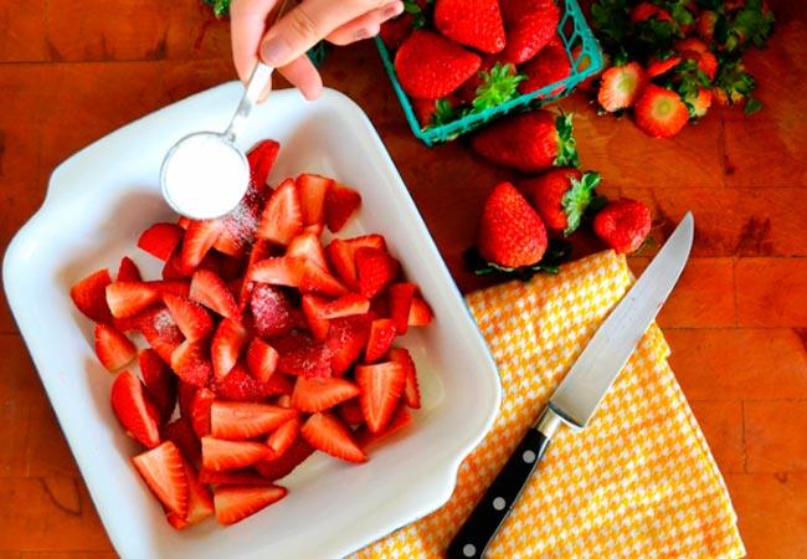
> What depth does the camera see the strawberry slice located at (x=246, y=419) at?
I'd say 75.6 centimetres.
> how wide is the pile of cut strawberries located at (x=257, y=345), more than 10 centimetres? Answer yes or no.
Yes
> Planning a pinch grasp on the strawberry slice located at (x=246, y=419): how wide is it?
1.9 centimetres
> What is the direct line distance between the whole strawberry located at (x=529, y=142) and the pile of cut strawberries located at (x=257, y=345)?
Roughly 18.1 centimetres.
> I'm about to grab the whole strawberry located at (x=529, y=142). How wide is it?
Around 3.2 centimetres across.
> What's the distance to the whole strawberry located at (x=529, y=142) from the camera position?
I'd say 78.0 centimetres.
